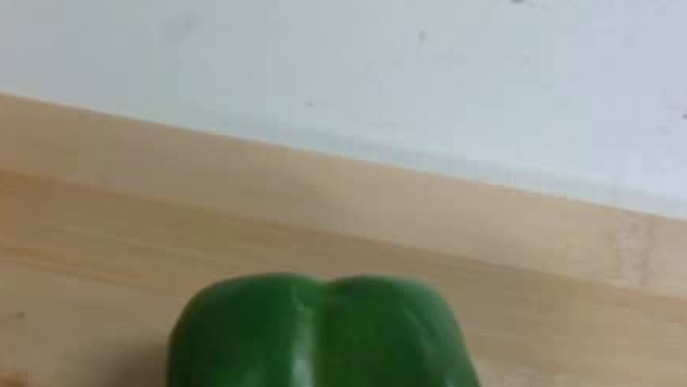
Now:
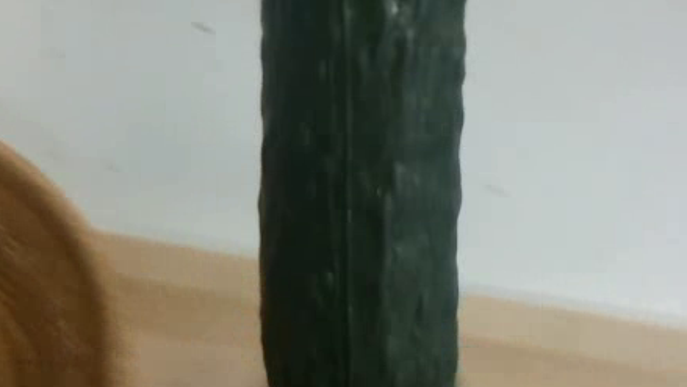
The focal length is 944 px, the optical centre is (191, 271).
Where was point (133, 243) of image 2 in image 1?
out of view
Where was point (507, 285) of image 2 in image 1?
[529, 179]
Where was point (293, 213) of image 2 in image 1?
moved
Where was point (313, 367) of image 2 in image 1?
moved
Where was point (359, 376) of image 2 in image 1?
moved
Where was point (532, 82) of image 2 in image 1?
out of view
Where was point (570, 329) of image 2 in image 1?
[634, 258]
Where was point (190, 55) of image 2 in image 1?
out of view
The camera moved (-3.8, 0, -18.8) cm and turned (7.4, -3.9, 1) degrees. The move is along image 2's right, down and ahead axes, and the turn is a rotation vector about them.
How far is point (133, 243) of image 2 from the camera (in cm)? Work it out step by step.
Match in image 1: out of view, so can't triangulate
Depth by eye ≈ 44.9 cm
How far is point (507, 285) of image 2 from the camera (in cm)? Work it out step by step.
Match in image 1: (529, 179)
Lens distortion: small
Corrected for the turn = (529, 179) rotated by (-7.4, 3.9, -1) degrees = (601, 294)
Disparity in x = 601 - 507 = 94 px
Pixels from centre = 601 - 191 = 410 px
Depth = (focal length · move right - pixels from centre · move ahead) / disparity = (944 · (-3.8) - 410 · (-18.8)) / 94 = (-3587.2 - (-7708)) / 94 = 4120.8 / 94 = 43.8 cm
